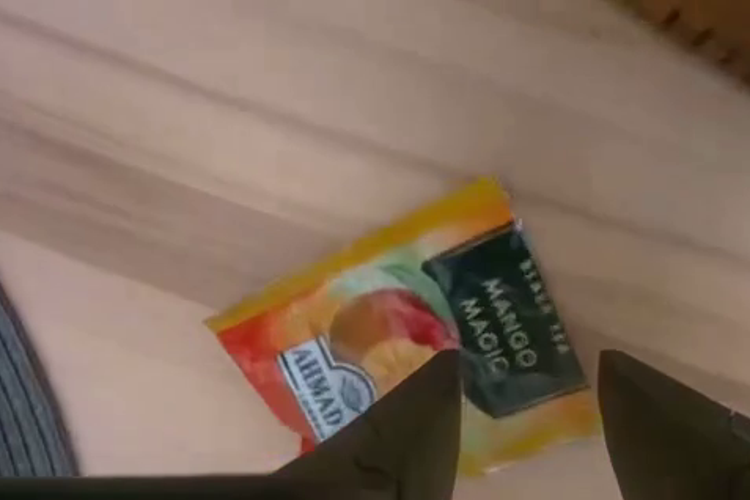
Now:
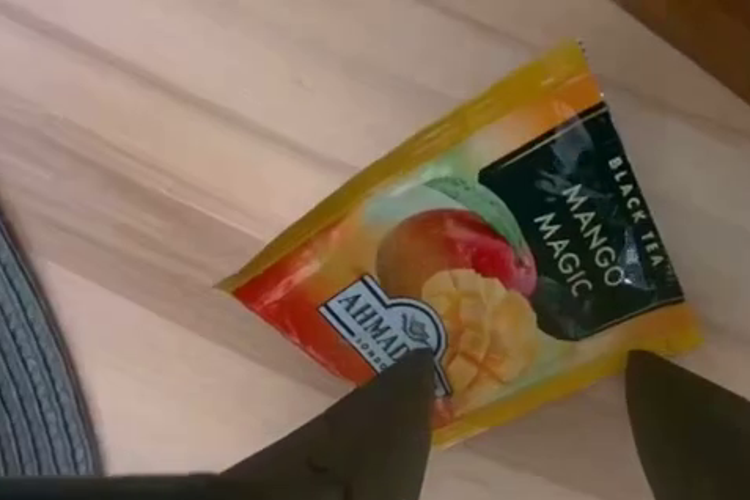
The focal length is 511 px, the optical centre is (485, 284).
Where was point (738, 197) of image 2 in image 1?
[614, 96]
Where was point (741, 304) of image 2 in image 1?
[628, 195]
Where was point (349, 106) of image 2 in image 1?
[253, 48]
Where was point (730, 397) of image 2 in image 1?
on the gripper
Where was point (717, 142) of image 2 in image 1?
[590, 47]
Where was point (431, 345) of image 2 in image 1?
moved
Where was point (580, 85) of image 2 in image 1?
moved
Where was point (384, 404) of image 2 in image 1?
on the gripper
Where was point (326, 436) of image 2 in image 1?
on the gripper
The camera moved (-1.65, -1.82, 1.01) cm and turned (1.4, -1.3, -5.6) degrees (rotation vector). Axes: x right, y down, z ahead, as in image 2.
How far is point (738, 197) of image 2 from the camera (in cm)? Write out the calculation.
In image 1: (614, 96)
Lens distortion: small
Corrected for the turn = (614, 96) rotated by (-1.4, 1.3, 5.6) degrees = (642, 123)
Disparity in x = 642 - 738 = -96 px
Pixels from centre = 642 - 485 = 157 px
Depth = (focal length * move right - pixels from centre * move ahead) / disparity = (511 * (-1.65) - 157 * 1.01) / (-96) = (-843.15 - 158.57) / (-96) = -1001.72 / (-96) = 10.4 cm
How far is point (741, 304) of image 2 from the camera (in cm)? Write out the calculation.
In image 1: (628, 195)
Lens distortion: small
Corrected for the turn = (628, 195) rotated by (-1.4, 1.3, 5.6) degrees = (647, 222)
Disparity in x = 647 - 741 = -94 px
Pixels from centre = 647 - 485 = 162 px
Depth = (focal length * move right - pixels from centre * move ahead) / disparity = (511 * (-1.65) - 162 * 1.01) / (-94) = (-843.15 - 163.62) / (-94) = -1006.77 / (-94) = 10.7 cm
